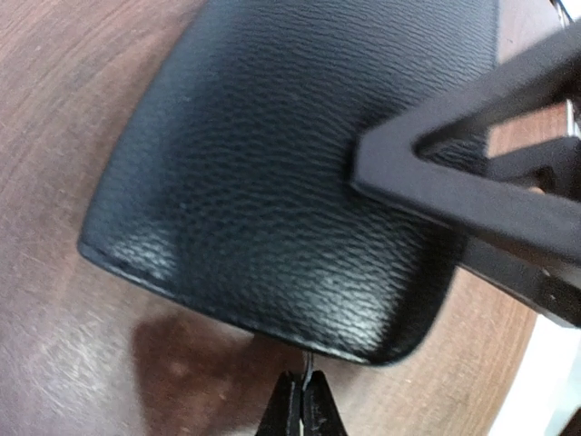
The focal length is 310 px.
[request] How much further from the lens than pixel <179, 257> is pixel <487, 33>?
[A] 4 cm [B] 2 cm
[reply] B
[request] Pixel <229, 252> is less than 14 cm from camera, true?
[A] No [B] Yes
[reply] B
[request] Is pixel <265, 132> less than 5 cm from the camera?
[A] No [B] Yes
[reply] A
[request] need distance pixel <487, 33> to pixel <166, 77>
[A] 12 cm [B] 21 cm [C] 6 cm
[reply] A
